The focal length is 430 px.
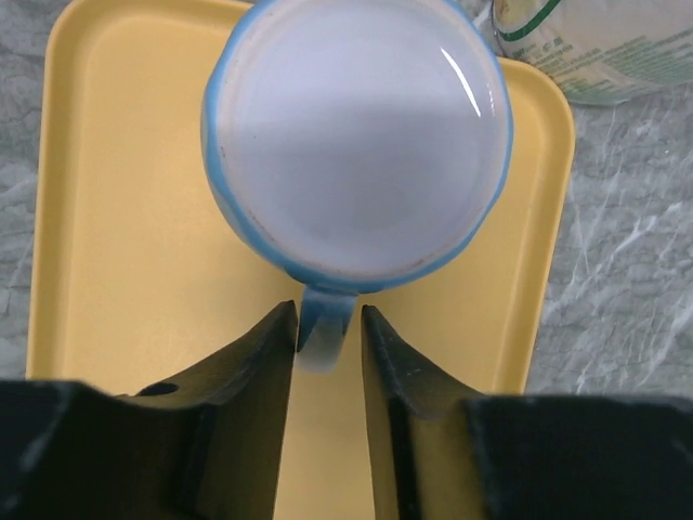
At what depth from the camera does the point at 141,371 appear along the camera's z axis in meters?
0.191

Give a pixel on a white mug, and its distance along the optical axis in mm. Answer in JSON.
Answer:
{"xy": [357, 141], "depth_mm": 95}

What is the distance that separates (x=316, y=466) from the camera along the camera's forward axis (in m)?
0.209

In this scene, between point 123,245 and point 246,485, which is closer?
point 246,485

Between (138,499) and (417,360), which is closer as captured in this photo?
(138,499)

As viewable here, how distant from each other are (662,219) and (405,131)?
192 millimetres

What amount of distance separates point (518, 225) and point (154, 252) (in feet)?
0.551

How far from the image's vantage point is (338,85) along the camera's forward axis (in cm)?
9.2

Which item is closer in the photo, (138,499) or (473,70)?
(138,499)

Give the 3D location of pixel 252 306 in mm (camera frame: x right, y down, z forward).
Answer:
(-42, 20, 194)

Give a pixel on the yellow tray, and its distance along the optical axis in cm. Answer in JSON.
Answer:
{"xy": [120, 217], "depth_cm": 18.1}

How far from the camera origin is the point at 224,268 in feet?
0.622

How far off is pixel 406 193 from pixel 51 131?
0.151 metres

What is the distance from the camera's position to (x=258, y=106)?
0.300 feet

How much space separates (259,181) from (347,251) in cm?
2.5

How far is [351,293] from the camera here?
0.108m

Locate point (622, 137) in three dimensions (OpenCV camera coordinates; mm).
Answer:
(137, -62, 207)

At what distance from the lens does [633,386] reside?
8.97 inches

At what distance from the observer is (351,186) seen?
0.314 ft
